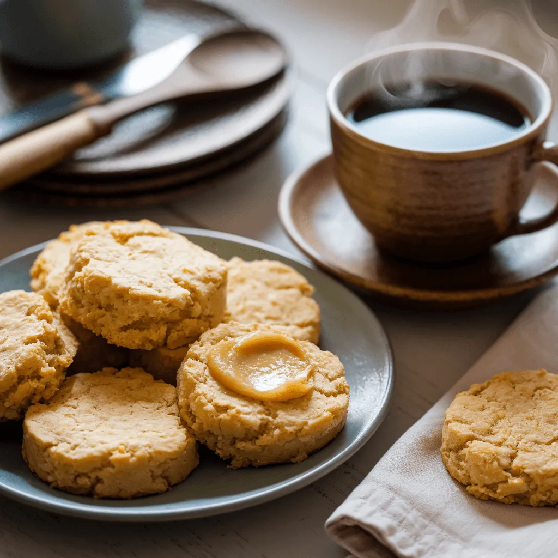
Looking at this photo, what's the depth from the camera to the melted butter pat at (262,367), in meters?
Approximately 0.416 meters
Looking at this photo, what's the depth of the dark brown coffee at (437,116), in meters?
Approximately 0.517 meters
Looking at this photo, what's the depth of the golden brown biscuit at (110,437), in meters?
Approximately 0.393 meters
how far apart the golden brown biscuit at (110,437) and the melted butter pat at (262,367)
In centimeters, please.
Approximately 6.2 centimeters
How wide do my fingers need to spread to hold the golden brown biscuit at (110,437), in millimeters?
Approximately 59 millimeters
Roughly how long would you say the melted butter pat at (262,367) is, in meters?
Approximately 0.038 meters
